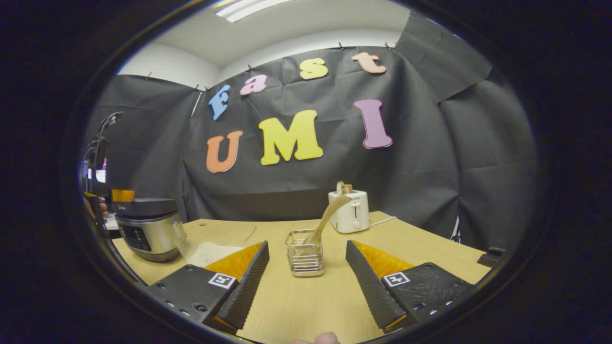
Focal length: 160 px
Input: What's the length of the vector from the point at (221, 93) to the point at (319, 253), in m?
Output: Approximately 1.545 m.
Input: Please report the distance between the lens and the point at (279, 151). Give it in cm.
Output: Approximately 85.0 cm.
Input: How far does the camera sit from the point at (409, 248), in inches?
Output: Approximately 13.4 in.
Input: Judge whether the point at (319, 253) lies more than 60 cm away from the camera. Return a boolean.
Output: False
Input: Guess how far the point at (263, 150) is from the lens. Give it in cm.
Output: Approximately 88.3 cm.
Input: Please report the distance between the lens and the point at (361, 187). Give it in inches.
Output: Approximately 30.2 in.
